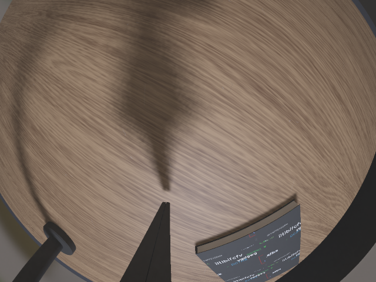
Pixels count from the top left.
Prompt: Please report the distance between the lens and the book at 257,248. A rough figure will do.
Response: Roughly 16 cm from the viewpoint.

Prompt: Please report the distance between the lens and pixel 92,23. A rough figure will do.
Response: Roughly 12 cm from the viewpoint.

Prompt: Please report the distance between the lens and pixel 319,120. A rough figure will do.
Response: Roughly 14 cm from the viewpoint.

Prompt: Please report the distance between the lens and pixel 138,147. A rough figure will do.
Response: Roughly 15 cm from the viewpoint.

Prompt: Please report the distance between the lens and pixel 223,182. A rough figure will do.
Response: Roughly 16 cm from the viewpoint.

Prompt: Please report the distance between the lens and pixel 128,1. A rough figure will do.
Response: Roughly 11 cm from the viewpoint.

